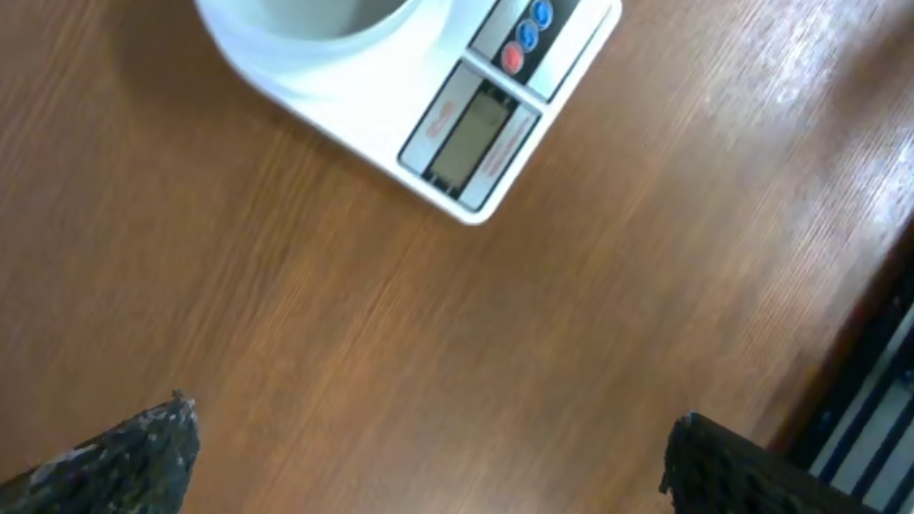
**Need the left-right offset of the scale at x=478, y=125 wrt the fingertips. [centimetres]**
2.2 centimetres to the right

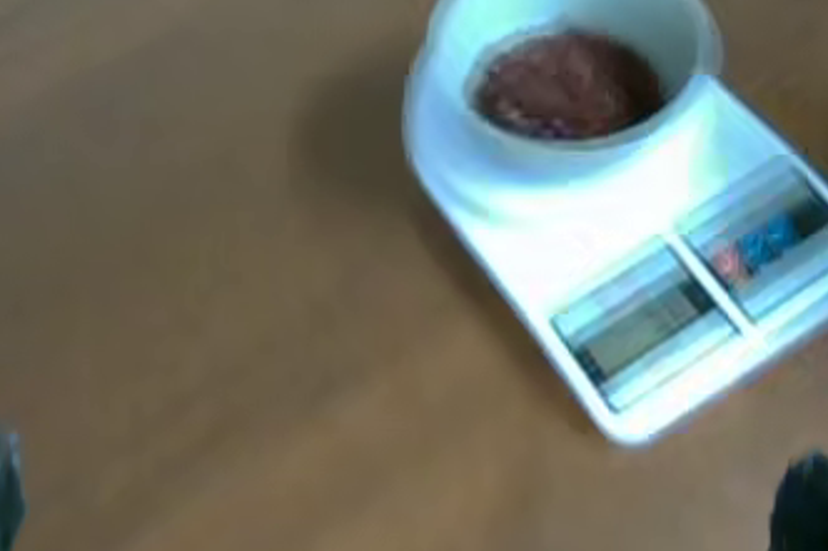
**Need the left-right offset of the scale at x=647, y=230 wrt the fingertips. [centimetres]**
10.9 centimetres to the right

